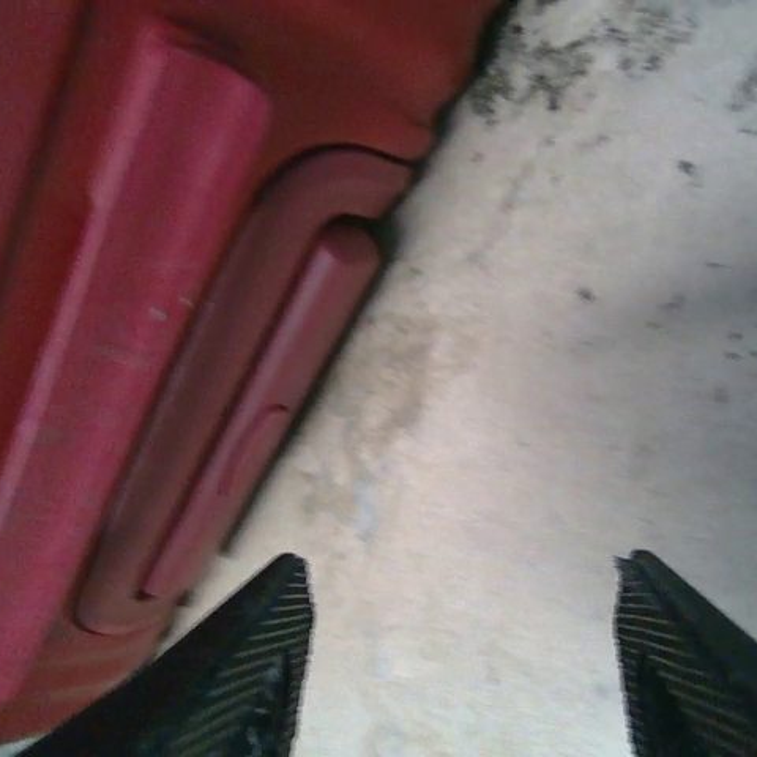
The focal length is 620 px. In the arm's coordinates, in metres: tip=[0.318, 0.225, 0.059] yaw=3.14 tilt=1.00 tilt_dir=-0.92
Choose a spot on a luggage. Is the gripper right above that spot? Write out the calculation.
Luggage: pixel (175, 169)
Spot straight below the gripper: (638, 569)
Offset right in the image ≈ -0.052 m
Offset up in the image ≈ 0.083 m
Image right, in the arm's axes = (cos(yaw), sin(yaw)) = (cos(3.14), sin(3.14)) = (-1.000, 0.002)
Image up, in the arm's axes = (-sin(yaw), cos(yaw)) = (-0.002, -1.000)
Move = offset right × image right + offset up × image up = -0.052 × (-1.000, 0.002) + 0.083 × (-0.002, -1.000) = (0.052, -0.083) m
Goal = tip + move = (0.318, 0.225) + (0.052, -0.083) = (0.370, 0.142) m
Length of the move = √(0.052² + (-0.083)²) = 0.098 m
Lined up (within 0.02 m)? 0.098 ≥ 0.02, so no
